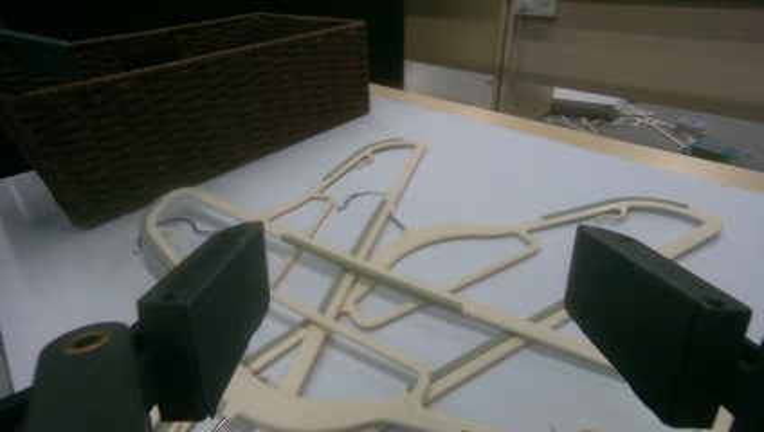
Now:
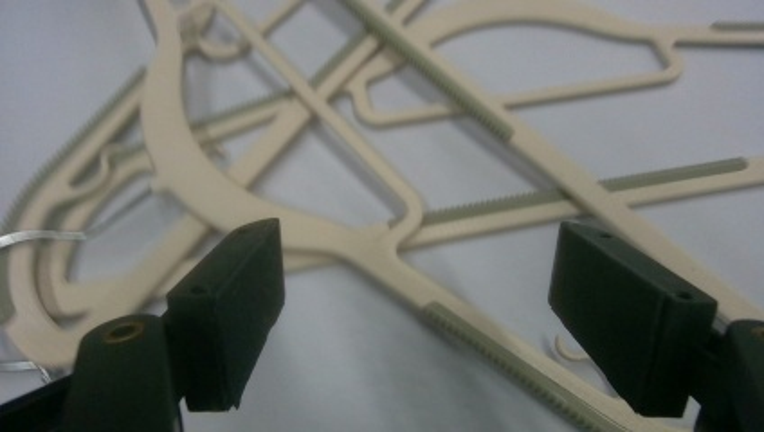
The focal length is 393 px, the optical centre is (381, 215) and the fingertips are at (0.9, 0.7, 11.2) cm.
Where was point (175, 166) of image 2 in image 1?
[240, 396]
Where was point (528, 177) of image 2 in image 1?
[483, 330]
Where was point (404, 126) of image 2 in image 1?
[390, 323]
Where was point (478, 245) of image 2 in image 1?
[473, 384]
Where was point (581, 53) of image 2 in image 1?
[479, 249]
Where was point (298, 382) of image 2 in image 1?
out of view
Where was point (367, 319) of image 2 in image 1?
out of view
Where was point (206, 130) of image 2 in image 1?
[250, 365]
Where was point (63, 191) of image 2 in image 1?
out of view
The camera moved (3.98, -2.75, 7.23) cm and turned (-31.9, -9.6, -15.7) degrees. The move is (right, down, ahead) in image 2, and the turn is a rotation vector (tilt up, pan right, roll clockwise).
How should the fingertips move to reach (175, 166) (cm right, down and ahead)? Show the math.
Match in image 1: (240, 396)
Lens distortion: small
Without the rotation = (240, 396) rotated by (31.9, 9.6, 15.7) degrees = (308, 134)
Parallax in x = 308 - 175 = 133 px
Pixels from centre = 308 - 381 = -73 px
Depth = (focal length * move right - pixels from centre * move ahead) / parallax = (393 * 3.98 - (-73) * 7.23) / 133 = (1564.14 - (-527.79)) / 133 = 2091.93 / 133 = 15.7 cm
Right of the camera = (x - centre x) * depth / focal length = (175 - 381) * 15.7 / 393 = -8.2 cm
Down from the camera = (y - centre y) * depth / focal length = (166 - 215) * 15.7 / 393 = -2.0 cm
Offset = (right, down, depth) - fingertips = (-8.2, -2.0, 15.7) - (0.9, 0.7, 11.2) = (-9.1, -2.7, 4.5) cm
Between the fingers? no
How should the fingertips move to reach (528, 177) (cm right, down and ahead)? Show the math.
Match in image 1: (483, 330)
Lens distortion: small
Without the rotation = (483, 330) rotated by (31.9, 9.6, 15.7) degrees = (548, 142)
Parallax in y = 142 - 177 = -35 px
Pixels from centre = 142 - 215 = -73 px
Depth = (focal length * move down - pixels from centre * move ahead) / parallax = (393 * (-2.75) - (-73) * 7.23) / (-35) = (-1080.75 - (-527.79)) / (-35) = -552.96 / (-35) = 15.8 cm
Right of the camera = (x - centre x) * depth / focal length = (528 - 381) * 15.8 / 393 = 5.9 cm
Down from the camera = (y - centre y) * depth / focal length = (177 - 215) * 15.8 / 393 = -1.5 cm
Offset = (right, down, depth) - fingertips = (5.9, -1.5, 15.8) - (0.9, 0.7, 11.2) = (5.0, -2.2, 4.6) cm
Between the fingers? no
